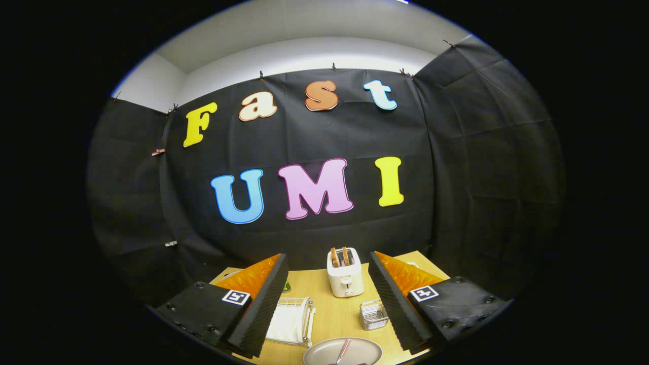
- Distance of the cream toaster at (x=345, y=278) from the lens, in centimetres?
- About 47.8 centimetres.
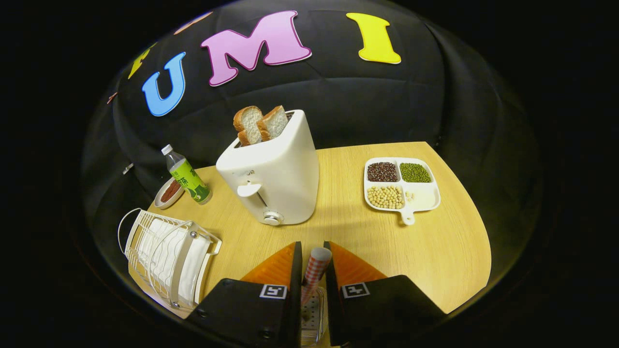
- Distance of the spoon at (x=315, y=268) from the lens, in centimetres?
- About 9.5 centimetres.
